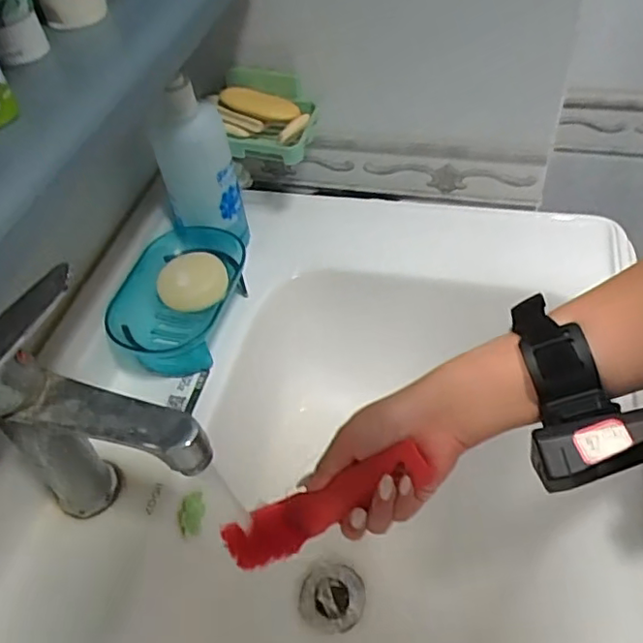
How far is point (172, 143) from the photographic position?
1.798ft

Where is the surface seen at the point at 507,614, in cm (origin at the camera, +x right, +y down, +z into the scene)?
(15.3, 24.0, 49.6)

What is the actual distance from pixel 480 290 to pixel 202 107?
1.065 feet

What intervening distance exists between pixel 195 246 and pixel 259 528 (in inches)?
11.76

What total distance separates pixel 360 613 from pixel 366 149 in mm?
474

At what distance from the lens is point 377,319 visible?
0.633 metres

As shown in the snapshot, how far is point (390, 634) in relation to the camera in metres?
0.530

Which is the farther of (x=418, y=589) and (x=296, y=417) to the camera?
(x=296, y=417)

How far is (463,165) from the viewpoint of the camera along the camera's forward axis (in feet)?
2.132

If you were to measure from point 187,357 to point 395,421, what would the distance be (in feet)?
0.799

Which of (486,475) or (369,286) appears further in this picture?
(369,286)

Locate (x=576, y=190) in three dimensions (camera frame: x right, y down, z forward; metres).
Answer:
(0.309, -0.159, 0.731)

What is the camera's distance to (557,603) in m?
0.482

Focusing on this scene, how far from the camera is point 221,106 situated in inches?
24.73

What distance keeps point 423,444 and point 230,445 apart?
309 mm

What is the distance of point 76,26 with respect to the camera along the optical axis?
0.440 meters

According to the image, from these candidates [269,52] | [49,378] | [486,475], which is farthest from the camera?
[269,52]

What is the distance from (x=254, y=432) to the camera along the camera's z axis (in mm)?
643

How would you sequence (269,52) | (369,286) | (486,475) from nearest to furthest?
(486,475) < (369,286) < (269,52)

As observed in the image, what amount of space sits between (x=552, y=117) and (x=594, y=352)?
70.9cm

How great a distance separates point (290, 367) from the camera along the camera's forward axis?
0.645 meters

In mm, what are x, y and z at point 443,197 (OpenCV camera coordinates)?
(138, -142, 688)

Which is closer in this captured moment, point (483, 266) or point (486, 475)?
point (486, 475)
